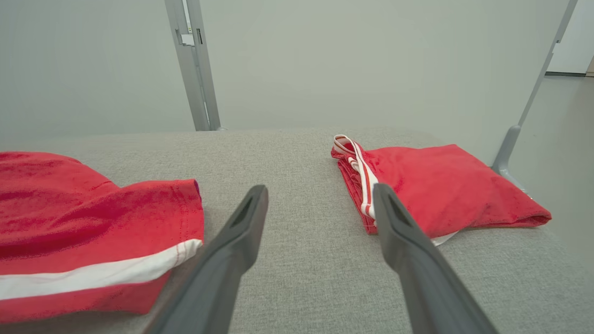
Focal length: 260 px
Query: What's the depth of the surface at x=357, y=300 in this frame? Roughly is fine. Reply in plain English.
Result: The photo places the surface at x=357, y=300 at a depth of 20 cm.
Query: Next: the surface at x=561, y=126 or the surface at x=123, y=41, which is closer to the camera? Reply in plain English.
Result: Measured from the camera, the closer of the surface at x=561, y=126 and the surface at x=123, y=41 is the surface at x=123, y=41.
Query: camera-to-surface at x=116, y=2 minus camera-to-surface at x=569, y=271? Roughly is fine. Reply in plain English.
Result: Subtracting the depth of the surface at x=569, y=271 from that of the surface at x=116, y=2 gives 39 cm.
Query: depth of the surface at x=184, y=93
Roughly is fine. Reply in plain English.
Result: The photo places the surface at x=184, y=93 at a depth of 72 cm.
Query: How far away does the surface at x=191, y=157 sit from the point where this was shot? Roughly is fine. Reply in plain English.
Result: As far as I can tell, the surface at x=191, y=157 is 37 cm from the camera.
